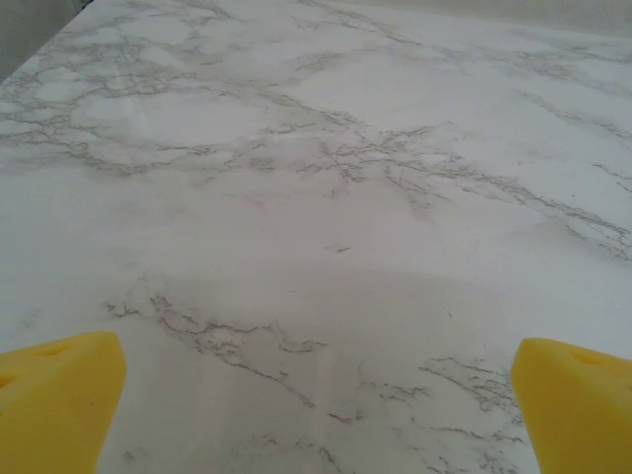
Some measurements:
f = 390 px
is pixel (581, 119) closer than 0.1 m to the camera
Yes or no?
No.
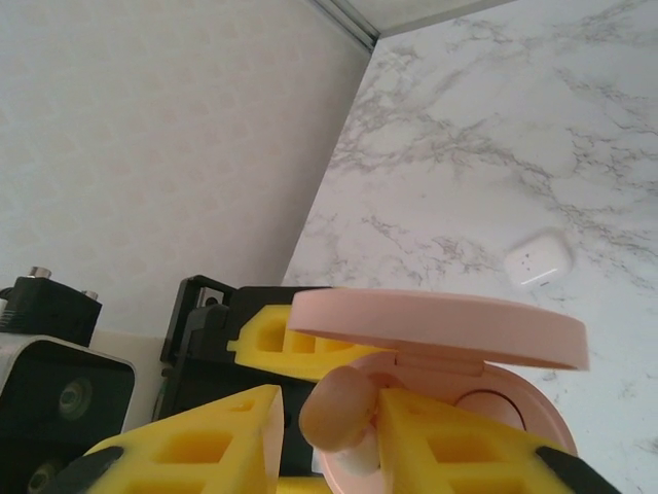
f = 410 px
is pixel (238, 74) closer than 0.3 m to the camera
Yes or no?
No.
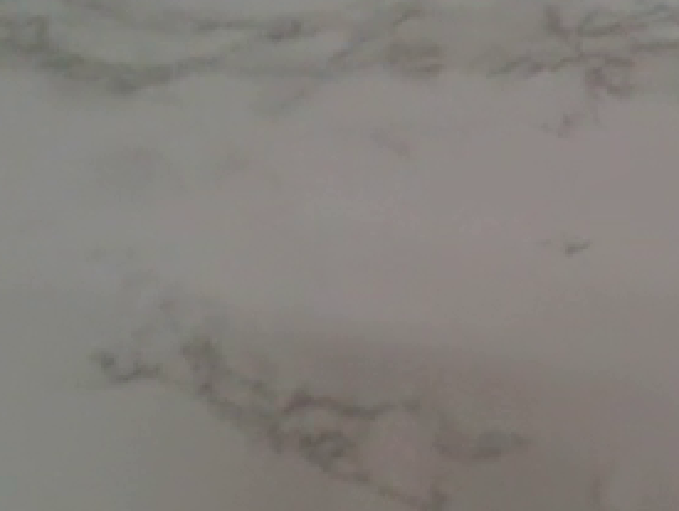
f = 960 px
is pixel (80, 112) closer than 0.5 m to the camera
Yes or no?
Yes.
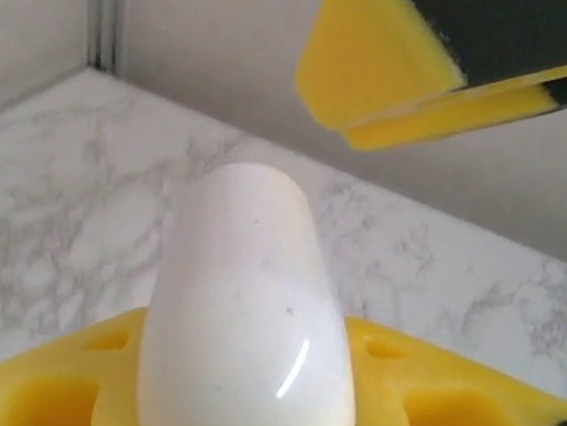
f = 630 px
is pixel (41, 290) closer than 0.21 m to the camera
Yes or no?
No.
